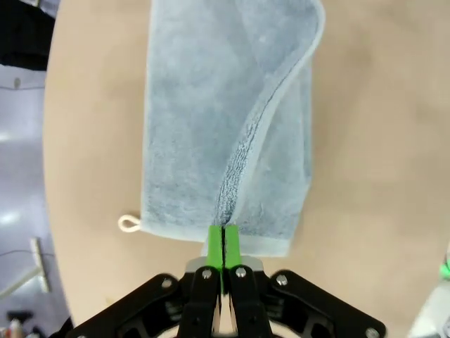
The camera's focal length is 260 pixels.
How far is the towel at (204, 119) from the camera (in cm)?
28.5
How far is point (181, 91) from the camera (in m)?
0.27
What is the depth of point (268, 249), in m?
0.28
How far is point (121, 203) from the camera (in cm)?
30.0
